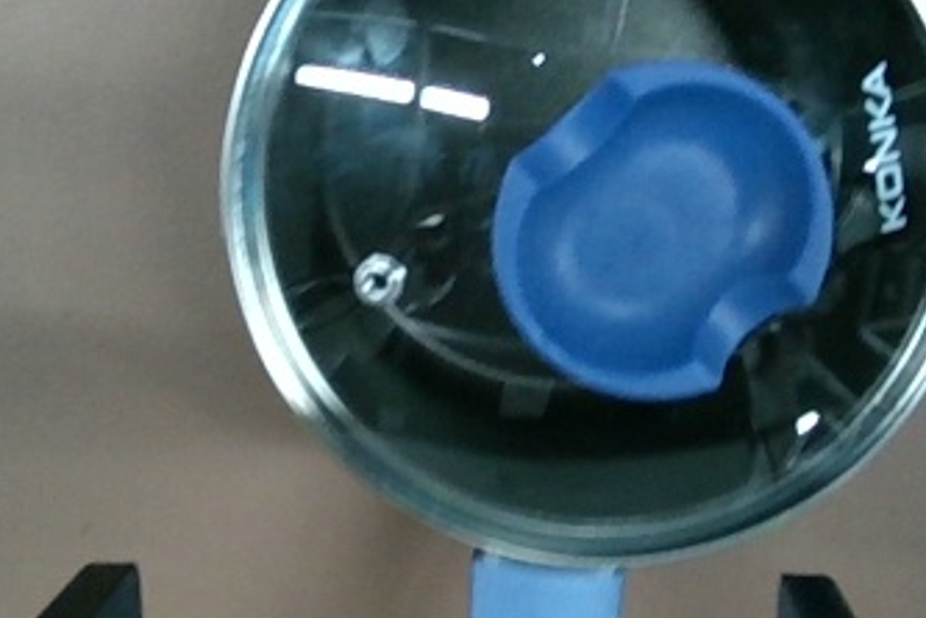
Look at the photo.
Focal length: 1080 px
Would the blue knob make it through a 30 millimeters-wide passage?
No
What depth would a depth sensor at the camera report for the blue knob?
192 millimeters
